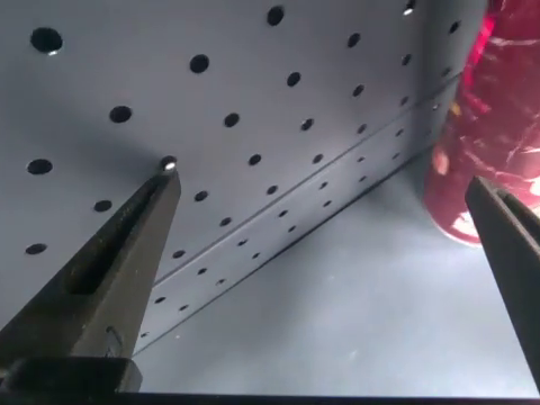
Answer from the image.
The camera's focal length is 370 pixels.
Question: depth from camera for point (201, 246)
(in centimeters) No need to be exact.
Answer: 18 centimeters

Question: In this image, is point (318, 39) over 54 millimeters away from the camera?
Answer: yes

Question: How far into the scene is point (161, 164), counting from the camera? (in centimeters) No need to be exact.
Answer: 13 centimeters

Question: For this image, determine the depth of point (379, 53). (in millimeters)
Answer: 139 millimeters

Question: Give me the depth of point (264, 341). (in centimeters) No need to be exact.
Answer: 21 centimeters

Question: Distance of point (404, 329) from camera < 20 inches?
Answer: yes

